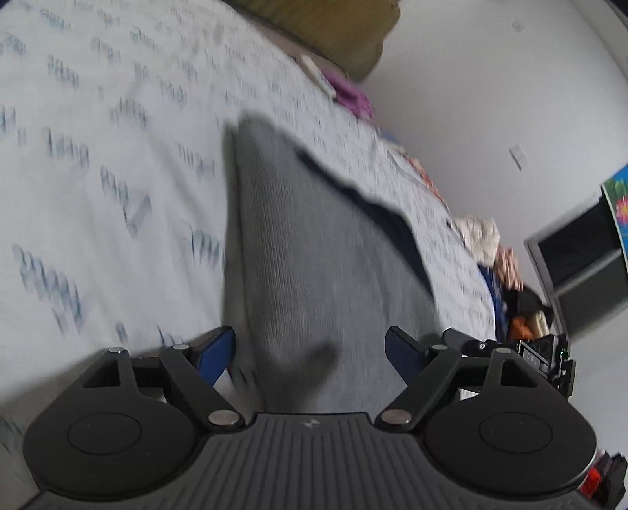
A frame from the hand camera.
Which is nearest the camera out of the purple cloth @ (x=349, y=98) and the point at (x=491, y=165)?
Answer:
the purple cloth @ (x=349, y=98)
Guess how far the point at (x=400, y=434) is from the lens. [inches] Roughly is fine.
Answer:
2in
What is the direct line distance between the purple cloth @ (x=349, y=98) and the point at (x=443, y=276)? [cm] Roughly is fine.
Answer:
69cm
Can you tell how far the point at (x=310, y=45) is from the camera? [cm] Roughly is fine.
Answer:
119cm
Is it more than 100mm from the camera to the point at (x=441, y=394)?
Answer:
no
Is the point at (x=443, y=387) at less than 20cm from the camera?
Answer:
yes
